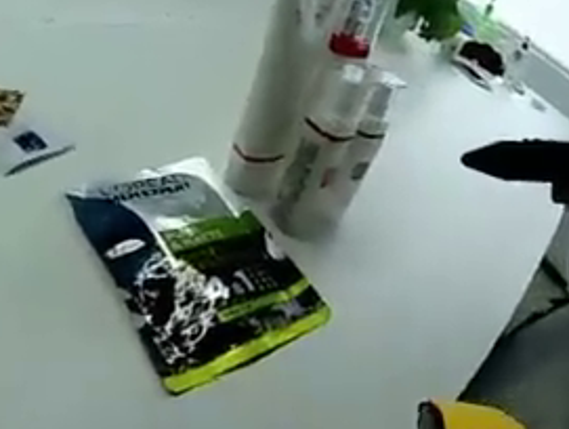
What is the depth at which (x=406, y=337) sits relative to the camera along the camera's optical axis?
291mm

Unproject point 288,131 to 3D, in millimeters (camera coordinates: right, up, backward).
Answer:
(4, 58, -313)

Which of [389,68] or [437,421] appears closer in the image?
[437,421]

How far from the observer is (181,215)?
0.290 metres

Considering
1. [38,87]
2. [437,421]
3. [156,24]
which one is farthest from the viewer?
[156,24]

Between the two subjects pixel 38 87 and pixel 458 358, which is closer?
pixel 458 358

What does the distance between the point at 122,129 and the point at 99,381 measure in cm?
22.9

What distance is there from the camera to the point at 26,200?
25.1 cm

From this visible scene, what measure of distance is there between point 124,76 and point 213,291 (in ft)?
0.921

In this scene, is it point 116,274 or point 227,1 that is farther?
point 227,1

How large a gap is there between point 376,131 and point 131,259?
183 millimetres

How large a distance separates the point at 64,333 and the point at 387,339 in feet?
0.656

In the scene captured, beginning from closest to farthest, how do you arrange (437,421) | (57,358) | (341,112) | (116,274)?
(437,421) < (57,358) < (116,274) < (341,112)

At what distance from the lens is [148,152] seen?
336 millimetres

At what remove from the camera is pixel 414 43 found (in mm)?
1202

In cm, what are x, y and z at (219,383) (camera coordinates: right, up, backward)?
(-3.0, -8.6, -21.4)

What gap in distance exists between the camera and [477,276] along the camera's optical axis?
0.382 metres

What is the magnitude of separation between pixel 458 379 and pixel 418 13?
947 mm

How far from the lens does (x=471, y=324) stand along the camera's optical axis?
32.8 cm

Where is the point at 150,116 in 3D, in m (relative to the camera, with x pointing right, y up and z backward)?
(-0.118, 0.089, -0.379)

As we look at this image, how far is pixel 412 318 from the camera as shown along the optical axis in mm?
308

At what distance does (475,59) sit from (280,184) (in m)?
1.424

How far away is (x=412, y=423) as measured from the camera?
24.0 cm
